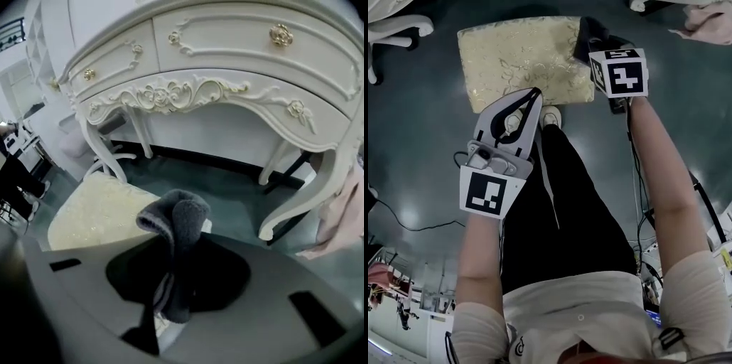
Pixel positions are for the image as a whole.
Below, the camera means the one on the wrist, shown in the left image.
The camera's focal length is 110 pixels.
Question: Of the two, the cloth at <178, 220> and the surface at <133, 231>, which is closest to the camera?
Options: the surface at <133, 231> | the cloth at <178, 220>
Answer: the cloth at <178, 220>

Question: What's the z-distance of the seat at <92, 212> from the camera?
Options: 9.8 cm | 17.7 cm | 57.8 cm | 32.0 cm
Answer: 17.7 cm

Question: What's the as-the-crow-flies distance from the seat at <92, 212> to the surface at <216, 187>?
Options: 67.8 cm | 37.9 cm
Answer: 67.8 cm

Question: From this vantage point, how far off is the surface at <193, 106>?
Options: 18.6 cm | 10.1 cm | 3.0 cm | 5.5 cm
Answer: 18.6 cm

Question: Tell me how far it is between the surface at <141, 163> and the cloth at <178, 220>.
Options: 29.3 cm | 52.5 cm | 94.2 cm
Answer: 94.2 cm

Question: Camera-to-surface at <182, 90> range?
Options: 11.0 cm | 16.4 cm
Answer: 16.4 cm

